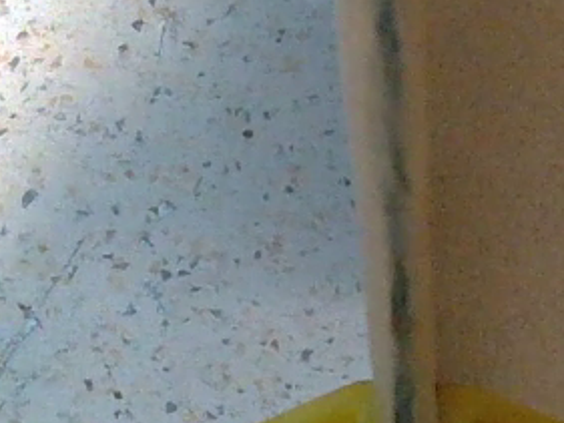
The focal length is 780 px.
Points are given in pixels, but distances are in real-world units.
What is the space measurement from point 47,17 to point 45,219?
49 mm

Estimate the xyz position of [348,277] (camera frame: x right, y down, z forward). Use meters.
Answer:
(0.017, 0.017, 0.200)

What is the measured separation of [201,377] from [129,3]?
0.094 m

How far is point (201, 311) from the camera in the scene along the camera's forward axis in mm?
201

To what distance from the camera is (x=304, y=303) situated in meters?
0.201

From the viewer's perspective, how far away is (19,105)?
199mm

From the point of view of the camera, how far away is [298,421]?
0.083 metres

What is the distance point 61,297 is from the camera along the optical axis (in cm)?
20.0

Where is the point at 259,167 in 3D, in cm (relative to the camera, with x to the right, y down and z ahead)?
(-0.5, -1.1, 20.0)

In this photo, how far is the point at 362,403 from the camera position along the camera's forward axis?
8.5 centimetres

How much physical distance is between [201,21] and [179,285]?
66 mm

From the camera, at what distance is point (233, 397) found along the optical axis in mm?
201

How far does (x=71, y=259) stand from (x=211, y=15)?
69 mm

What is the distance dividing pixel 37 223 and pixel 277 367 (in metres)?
0.068

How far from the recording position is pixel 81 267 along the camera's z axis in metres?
0.200

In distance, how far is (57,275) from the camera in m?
0.200

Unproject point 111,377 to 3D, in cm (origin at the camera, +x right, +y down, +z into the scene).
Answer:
(-4.0, 4.0, 20.1)
